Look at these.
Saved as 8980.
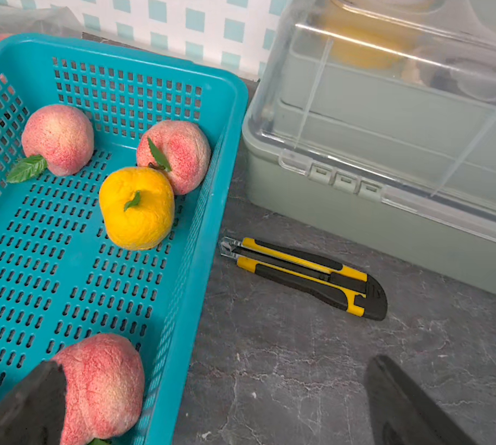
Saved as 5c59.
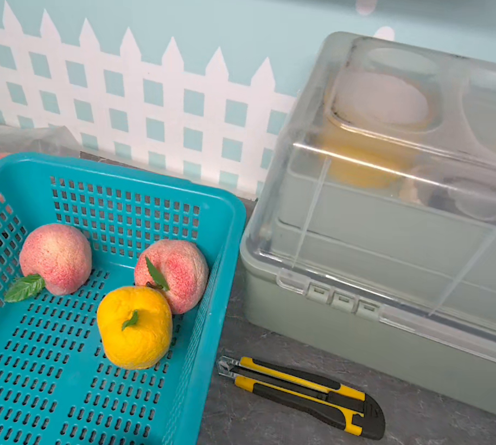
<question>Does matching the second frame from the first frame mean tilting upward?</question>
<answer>yes</answer>
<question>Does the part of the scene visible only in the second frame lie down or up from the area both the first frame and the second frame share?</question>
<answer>up</answer>
